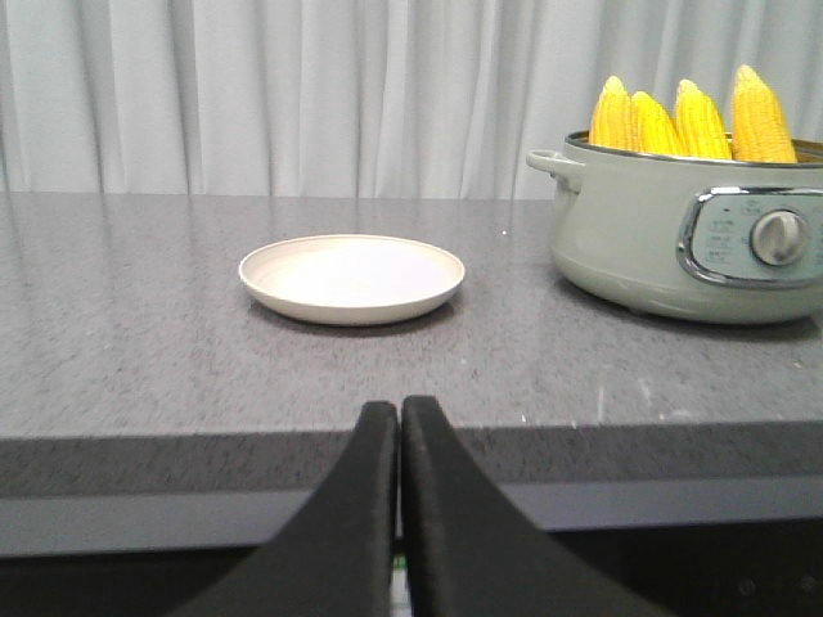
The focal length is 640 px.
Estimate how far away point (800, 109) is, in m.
0.98
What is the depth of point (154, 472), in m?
0.37
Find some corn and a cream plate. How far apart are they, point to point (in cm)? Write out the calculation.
Corn: at (682, 118), depth ≈ 62.9 cm
Cream plate: at (351, 275), depth ≈ 59.6 cm
Gap in the image plane ≈ 35.6 cm
Depth gap = 62.9 - 59.6 = 3.3 cm
Distance = sqrt(gap in the image plane^2 + depth gap^2) = sqrt(35.6^2 + 3.3^2) = 35.8 cm
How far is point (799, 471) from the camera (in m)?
0.40
